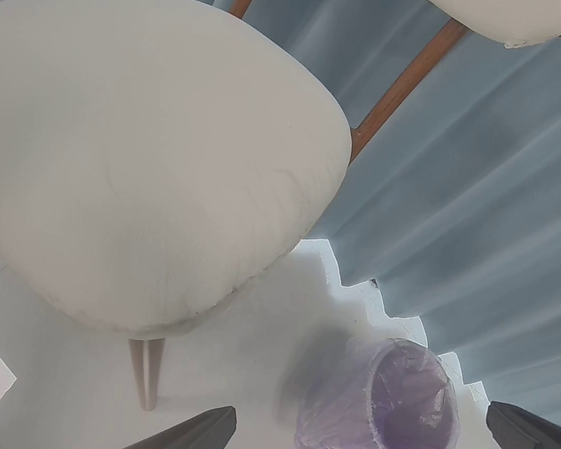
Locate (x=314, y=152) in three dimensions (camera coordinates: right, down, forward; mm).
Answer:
(26, -59, 222)

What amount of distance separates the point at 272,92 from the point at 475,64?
1.211 ft

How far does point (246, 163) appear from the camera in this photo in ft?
0.582

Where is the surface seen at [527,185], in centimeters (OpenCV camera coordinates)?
(48.2, -10.4, 40.2)

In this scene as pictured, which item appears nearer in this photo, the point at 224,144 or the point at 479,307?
the point at 224,144

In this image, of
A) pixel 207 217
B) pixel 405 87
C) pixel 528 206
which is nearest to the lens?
pixel 207 217

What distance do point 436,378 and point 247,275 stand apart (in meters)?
0.452

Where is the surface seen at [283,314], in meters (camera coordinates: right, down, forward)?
(0.003, 0.209, 0.619)

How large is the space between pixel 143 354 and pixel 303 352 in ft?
1.445

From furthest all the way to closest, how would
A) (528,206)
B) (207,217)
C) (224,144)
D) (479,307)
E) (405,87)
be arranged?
1. (479,307)
2. (528,206)
3. (405,87)
4. (224,144)
5. (207,217)

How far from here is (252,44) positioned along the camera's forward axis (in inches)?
12.49

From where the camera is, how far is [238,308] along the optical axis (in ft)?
1.967

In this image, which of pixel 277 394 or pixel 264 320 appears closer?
pixel 277 394

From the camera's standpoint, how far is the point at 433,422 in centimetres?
34.4

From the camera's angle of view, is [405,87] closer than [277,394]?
Yes

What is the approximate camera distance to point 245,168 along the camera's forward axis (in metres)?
0.174

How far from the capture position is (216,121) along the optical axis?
0.627 feet

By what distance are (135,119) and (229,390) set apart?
48.5cm

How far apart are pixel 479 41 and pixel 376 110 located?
0.216 m

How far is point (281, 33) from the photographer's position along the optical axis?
517mm

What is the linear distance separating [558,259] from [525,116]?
359 millimetres

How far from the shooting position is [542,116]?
0.989 feet

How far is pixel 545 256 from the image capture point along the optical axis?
43.4 cm
